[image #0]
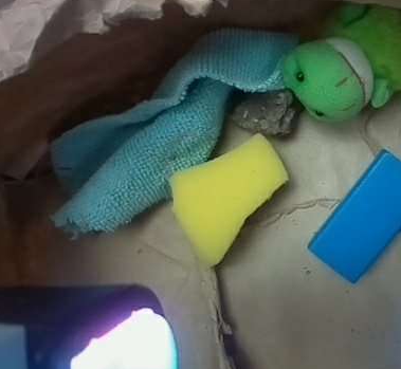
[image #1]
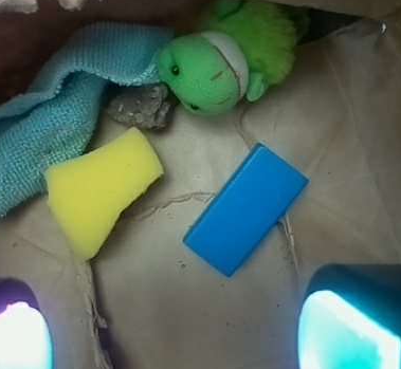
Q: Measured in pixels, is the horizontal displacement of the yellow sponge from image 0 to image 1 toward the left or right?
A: left
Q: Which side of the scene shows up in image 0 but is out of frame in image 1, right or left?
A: left
